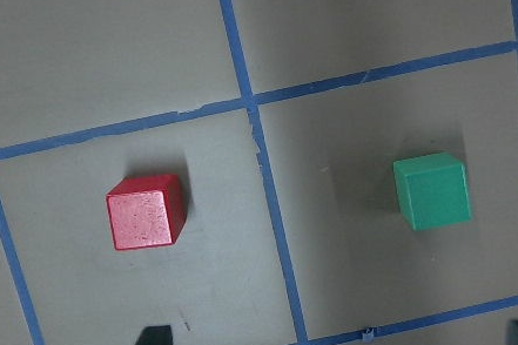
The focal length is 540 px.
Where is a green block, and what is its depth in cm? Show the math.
Pixel: (432, 183)
Edges: (426, 155), (439, 225)
Size in pixels = sqrt((439 - 426)^2 + (225 - 155)^2) = 71 px
Real size ≈ 6.2 cm
Distance from the camera = focal length * real size / size in pixels = 540 * 6.2 / 71 = 47.2 cm
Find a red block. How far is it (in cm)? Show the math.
Pixel: (145, 207)
Edges: (109, 216), (183, 208)
Size in pixels = sqrt((183 - 109)^2 + (216 - 208)^2) = 74 px
Real size ≈ 6.3 cm
Distance from the camera = focal length * real size / size in pixels = 540 * 6.3 / 74 = 46.0 cm
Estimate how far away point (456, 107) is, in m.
0.487
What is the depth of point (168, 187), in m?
0.459
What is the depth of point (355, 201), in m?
0.499
